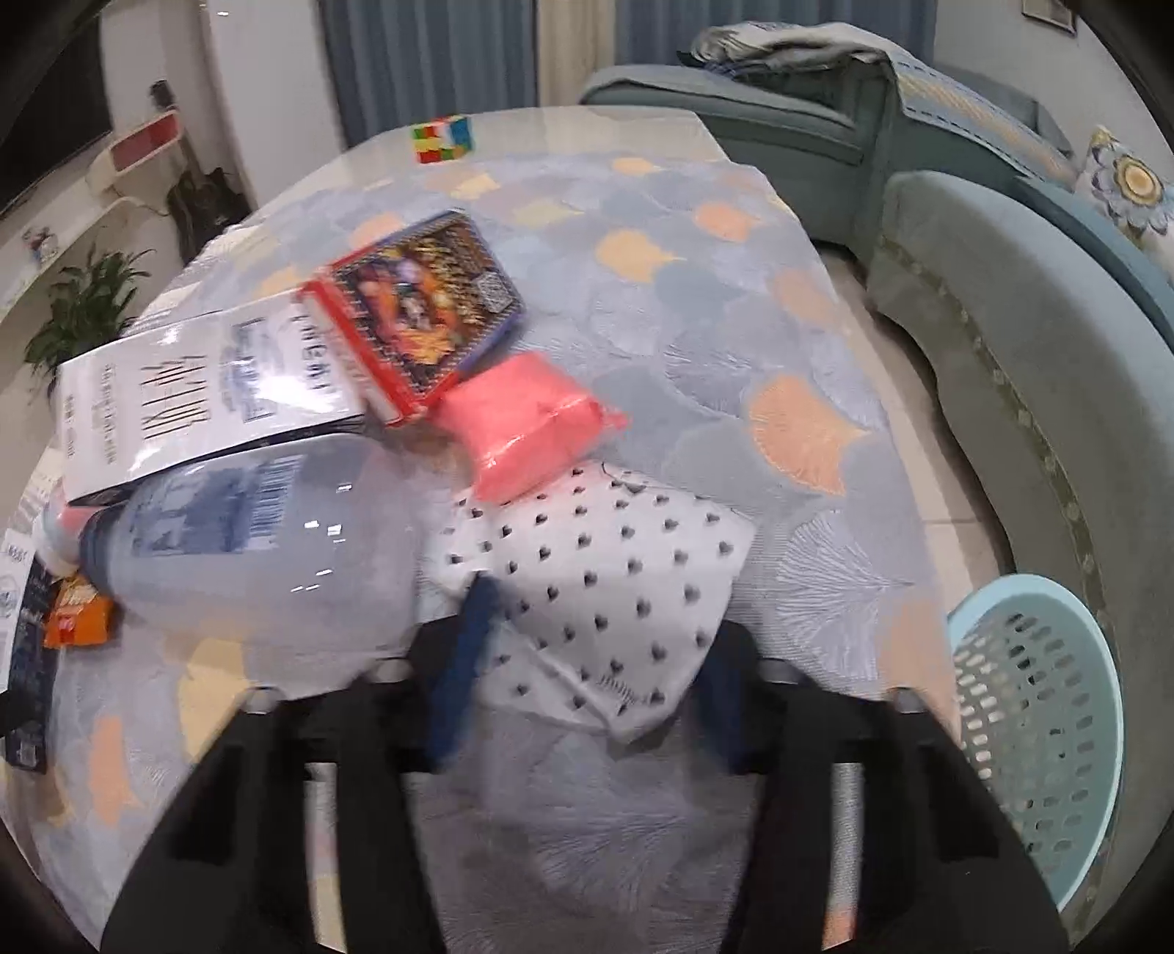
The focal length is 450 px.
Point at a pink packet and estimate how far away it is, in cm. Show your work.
Location: (529, 425)
Endpoints: (466, 456), (584, 387)
Apparent size = √((584 - 466)² + (456 - 387)²) = 137 px
Physical size ≈ 4.1 cm
Distance = focal length · physical size / apparent size = 450 · 4.1 / 137 = 13.5 cm
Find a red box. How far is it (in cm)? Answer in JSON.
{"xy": [425, 309], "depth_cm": 14.6}
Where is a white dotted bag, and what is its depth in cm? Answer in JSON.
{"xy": [608, 587], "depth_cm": 10.5}
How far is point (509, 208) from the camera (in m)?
0.289
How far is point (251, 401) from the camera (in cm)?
11.9
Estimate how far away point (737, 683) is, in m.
0.079
